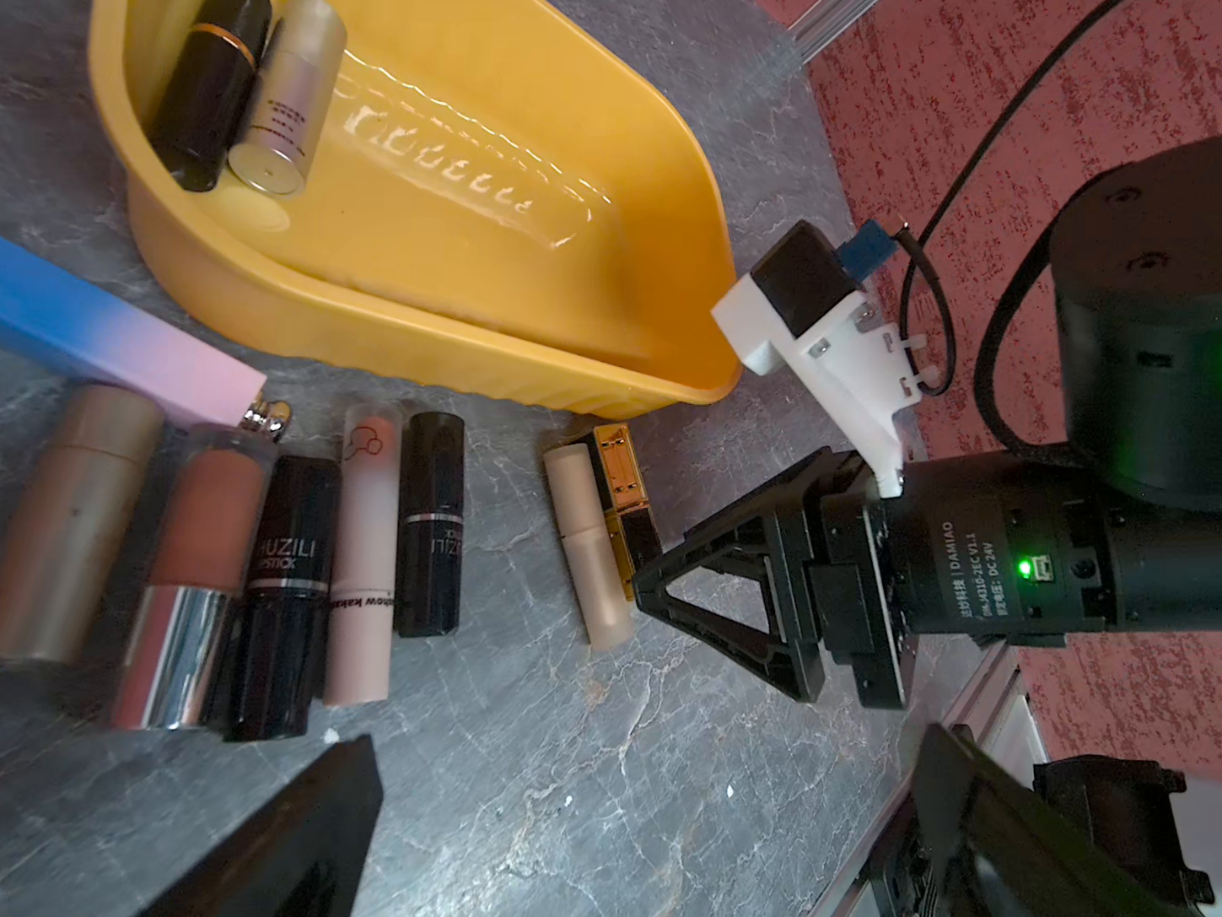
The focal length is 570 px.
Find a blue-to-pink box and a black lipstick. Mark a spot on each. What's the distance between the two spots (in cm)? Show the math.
Blue-to-pink box: pixel (81, 327), depth ≈ 14.8 cm
Black lipstick: pixel (207, 89), depth ≈ 18.5 cm
Difference in the image plane ≈ 8.0 cm
Depth difference = 18.5 - 14.8 = 3.7 cm
Distance = √(difference in the image plane² + depth difference²) = √(8.0² + 3.7²) = 8.8 cm
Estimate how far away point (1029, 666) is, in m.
0.65
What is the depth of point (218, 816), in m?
0.16
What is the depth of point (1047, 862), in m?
0.07
